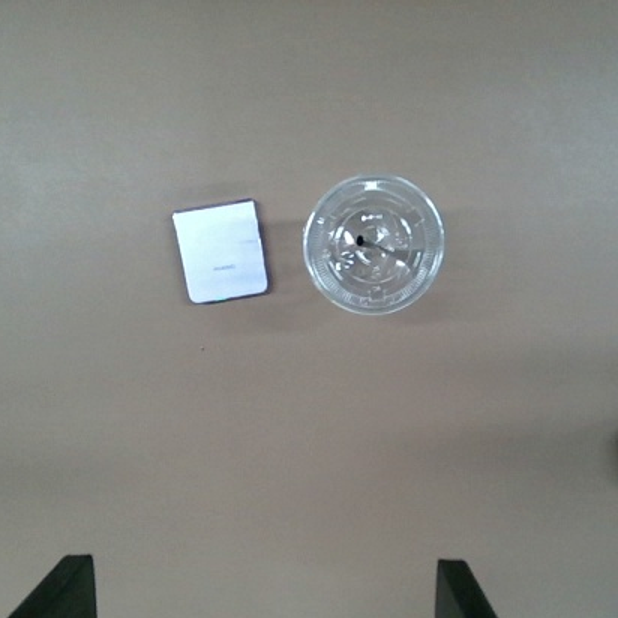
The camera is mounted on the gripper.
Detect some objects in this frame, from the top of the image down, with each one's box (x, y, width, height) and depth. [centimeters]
1. clear glass bowl: [303, 176, 141, 139], 40.9 cm
2. white square box: [172, 200, 96, 103], 53.6 cm

